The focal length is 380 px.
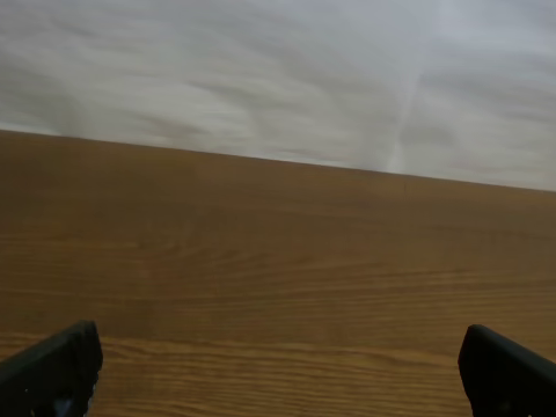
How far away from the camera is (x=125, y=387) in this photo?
0.841 ft

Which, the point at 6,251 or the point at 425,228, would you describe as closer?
the point at 6,251

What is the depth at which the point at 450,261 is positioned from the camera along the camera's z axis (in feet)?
1.482

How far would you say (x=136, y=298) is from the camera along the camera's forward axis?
0.328 meters

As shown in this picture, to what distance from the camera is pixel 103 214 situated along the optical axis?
1.400 feet

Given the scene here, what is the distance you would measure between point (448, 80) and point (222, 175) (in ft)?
1.255

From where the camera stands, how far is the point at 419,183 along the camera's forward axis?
2.108ft

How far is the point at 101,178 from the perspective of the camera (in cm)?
49.8

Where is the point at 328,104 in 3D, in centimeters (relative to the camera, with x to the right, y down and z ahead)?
(8.0, -16.5, 59.9)

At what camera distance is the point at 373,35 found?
1.804ft

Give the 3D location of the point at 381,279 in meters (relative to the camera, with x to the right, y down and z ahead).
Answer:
(0.111, 0.076, 0.403)

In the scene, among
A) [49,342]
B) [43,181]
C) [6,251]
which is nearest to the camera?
[49,342]

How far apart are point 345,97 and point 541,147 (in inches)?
14.46

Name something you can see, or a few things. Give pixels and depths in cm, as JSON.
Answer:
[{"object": "white backdrop", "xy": [262, 70], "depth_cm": 56.6}]

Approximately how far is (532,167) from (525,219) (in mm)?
148

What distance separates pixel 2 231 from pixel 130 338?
0.201 meters

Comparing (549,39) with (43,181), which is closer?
(43,181)

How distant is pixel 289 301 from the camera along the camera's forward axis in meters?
0.353
